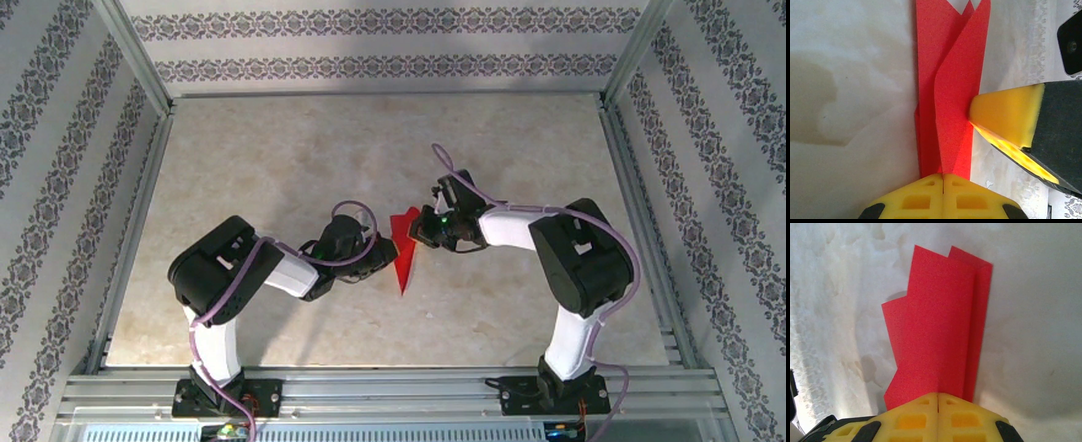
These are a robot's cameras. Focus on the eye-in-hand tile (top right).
Measured from the camera, the plane @ (x=954, y=83) is 4.2 inches away.
Seen from the wrist camera, the plane @ (x=954, y=83) sits off the gripper axis vertically, at 1.6 inches up.
